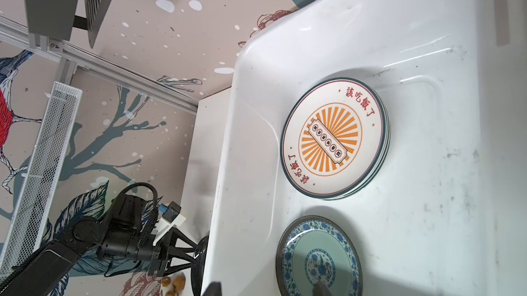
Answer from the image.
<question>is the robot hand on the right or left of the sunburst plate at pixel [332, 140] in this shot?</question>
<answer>Left</answer>
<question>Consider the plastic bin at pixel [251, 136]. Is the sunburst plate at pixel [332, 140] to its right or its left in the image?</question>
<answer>Right</answer>
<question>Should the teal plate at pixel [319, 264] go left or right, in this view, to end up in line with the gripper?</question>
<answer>Left</answer>
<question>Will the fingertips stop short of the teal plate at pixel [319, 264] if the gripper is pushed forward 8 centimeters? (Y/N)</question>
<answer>Y</answer>
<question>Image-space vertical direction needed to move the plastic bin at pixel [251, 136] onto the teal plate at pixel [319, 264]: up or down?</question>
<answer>Down</answer>
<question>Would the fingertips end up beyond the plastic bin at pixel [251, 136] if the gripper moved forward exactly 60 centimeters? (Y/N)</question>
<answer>Y</answer>
